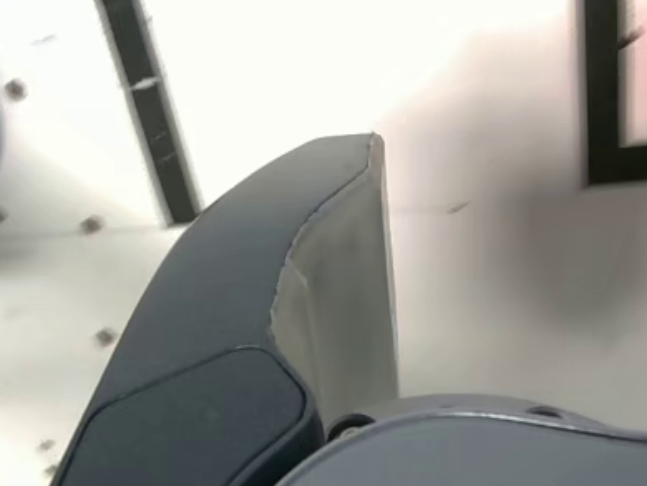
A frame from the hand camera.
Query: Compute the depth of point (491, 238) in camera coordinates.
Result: Approximately 11.0 in.
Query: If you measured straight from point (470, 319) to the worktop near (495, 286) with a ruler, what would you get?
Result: Approximately 0.8 in.
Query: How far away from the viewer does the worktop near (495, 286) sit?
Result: Approximately 11.5 in.
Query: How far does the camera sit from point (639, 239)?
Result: Approximately 10.5 in.
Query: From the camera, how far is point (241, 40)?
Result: Approximately 10.4 in.
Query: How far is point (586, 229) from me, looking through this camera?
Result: Approximately 10.6 in.
